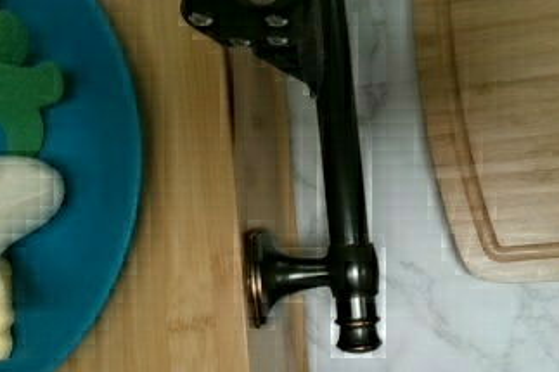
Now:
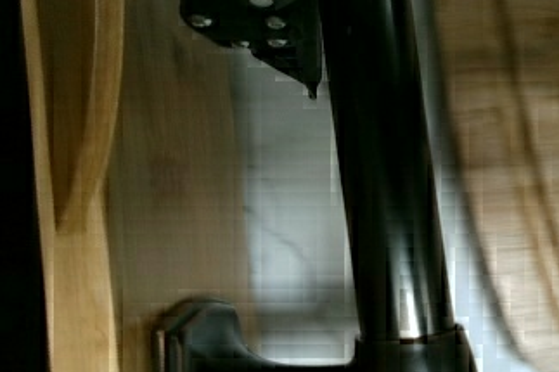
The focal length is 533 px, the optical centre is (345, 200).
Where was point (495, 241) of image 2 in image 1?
[451, 207]
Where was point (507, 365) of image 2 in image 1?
[461, 278]
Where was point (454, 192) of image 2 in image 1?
[431, 180]
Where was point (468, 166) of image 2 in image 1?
[437, 166]
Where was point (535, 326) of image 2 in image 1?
[472, 252]
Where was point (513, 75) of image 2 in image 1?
[462, 115]
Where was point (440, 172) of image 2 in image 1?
[424, 168]
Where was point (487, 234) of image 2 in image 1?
[447, 203]
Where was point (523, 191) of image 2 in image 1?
[467, 179]
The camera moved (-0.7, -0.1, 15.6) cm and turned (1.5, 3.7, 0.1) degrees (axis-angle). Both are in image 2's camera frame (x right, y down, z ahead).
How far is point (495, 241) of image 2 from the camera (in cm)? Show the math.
In image 1: (451, 207)
Lens distortion: small
Without the rotation = (451, 207) rotated by (-1.5, -3.7, -0.1) degrees = (416, 221)
Shift in x = 416 - 495 = -79 px
Pixels from centre = 416 - 345 = 71 px
Depth = (focal length × move right - pixels from centre × move ahead) / shift = (533 × (-0.7) - 71 × 15.6) / (-79) = (-373.1 - 1107.6) / (-79) = -1480.7 / (-79) = 18.7 cm
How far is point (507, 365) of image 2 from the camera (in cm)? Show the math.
In image 1: (461, 278)
Lens distortion: small
Without the rotation = (461, 278) rotated by (-1.5, -3.7, -0.1) degrees = (426, 291)
Shift in x = 426 - 507 = -81 px
Pixels from centre = 426 - 345 = 81 px
Depth = (focal length × move right - pixels from centre × move ahead) / shift = (533 × (-0.7) - 81 × 15.6) / (-81) = (-373.1 - 1263.6) / (-81) = -1636.7 / (-81) = 20.2 cm
